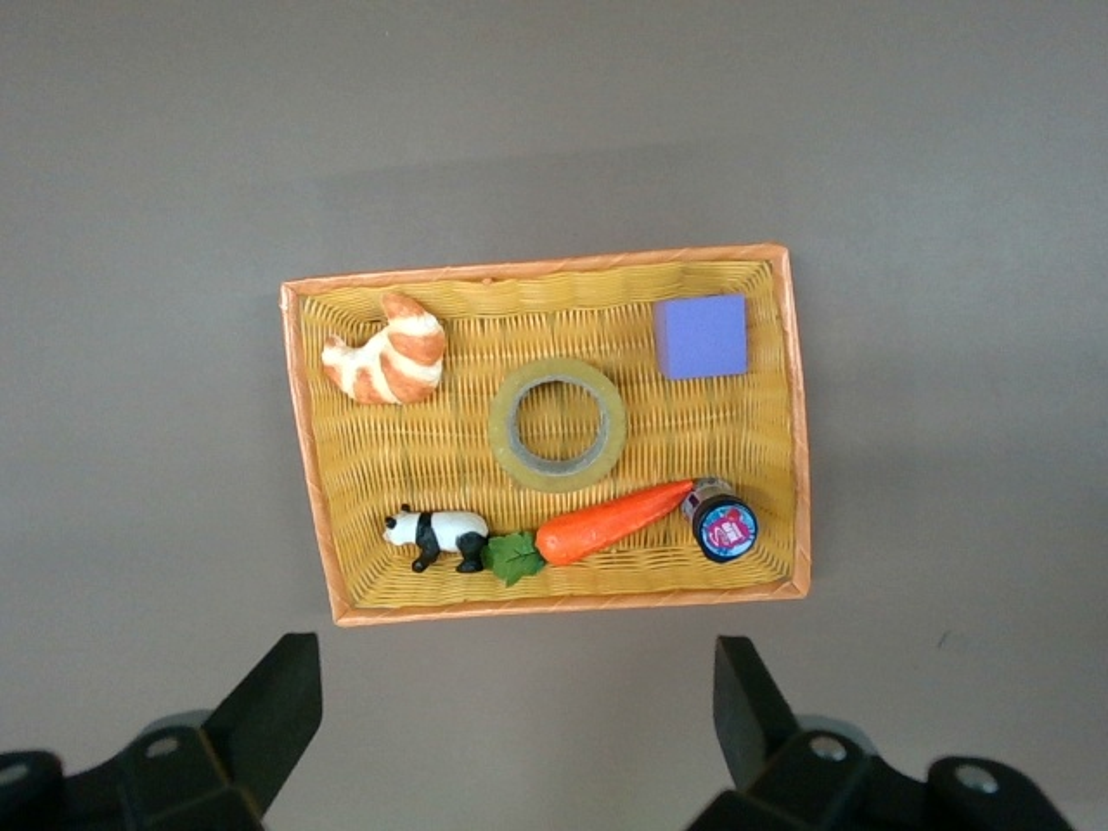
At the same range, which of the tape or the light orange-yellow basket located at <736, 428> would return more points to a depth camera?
the light orange-yellow basket

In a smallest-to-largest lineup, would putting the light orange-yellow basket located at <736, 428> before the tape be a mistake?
yes

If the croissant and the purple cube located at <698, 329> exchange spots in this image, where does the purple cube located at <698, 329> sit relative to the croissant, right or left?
left

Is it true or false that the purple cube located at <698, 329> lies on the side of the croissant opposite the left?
true

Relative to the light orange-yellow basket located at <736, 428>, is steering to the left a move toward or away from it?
away from

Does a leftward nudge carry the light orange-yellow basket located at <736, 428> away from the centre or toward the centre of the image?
toward the centre

